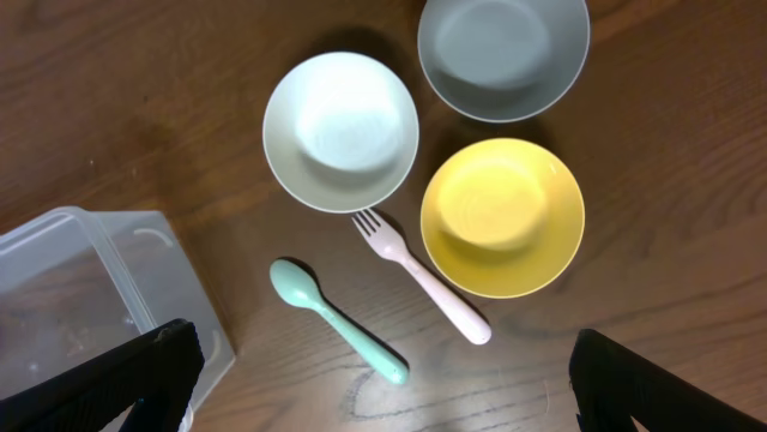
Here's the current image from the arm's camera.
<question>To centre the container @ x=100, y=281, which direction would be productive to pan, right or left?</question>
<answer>Left.</answer>
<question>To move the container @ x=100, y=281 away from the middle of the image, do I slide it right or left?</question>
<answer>Left.</answer>
